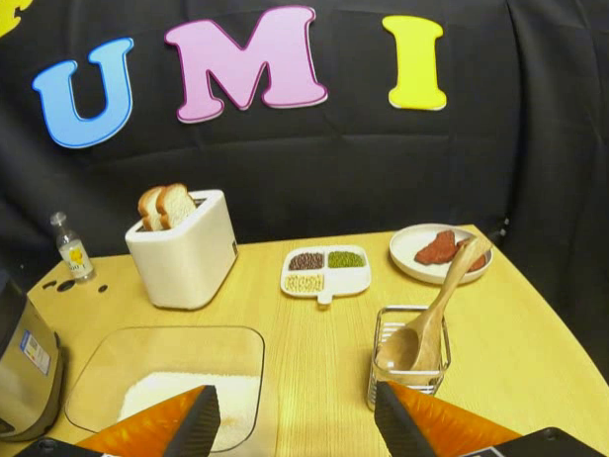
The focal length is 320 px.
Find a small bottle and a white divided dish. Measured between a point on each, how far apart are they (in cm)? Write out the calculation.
Small bottle: pixel (73, 251), depth ≈ 63.3 cm
White divided dish: pixel (318, 281), depth ≈ 57.6 cm
Gap in the image plane ≈ 57.9 cm
Depth gap = 63.3 − 57.6 = 5.7 cm
Total distance = √(gap in the image plane² + depth gap²) = √(57.9² + 5.7²) = 58.2 cm
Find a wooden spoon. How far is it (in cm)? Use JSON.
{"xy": [411, 348], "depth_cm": 30.6}
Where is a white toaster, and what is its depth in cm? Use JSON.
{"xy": [187, 254], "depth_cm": 51.7}
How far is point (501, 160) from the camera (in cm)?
79.9
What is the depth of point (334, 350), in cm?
42.9
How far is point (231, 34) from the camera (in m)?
0.600
